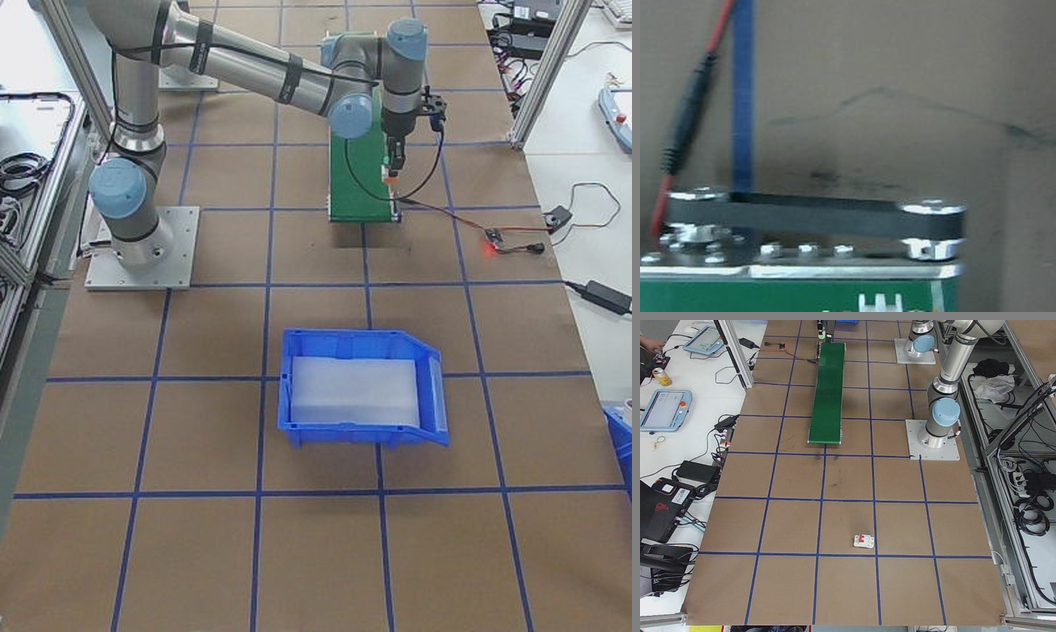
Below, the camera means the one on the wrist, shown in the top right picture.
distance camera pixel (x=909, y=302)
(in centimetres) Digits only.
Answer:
24.9
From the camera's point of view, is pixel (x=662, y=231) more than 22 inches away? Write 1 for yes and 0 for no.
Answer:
0
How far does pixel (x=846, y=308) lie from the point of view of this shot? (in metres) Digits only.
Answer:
0.248
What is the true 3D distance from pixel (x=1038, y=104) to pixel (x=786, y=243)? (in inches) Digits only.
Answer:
5.4
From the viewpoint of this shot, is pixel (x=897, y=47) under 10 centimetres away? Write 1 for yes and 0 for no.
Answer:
0
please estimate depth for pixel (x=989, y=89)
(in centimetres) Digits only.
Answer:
31.2
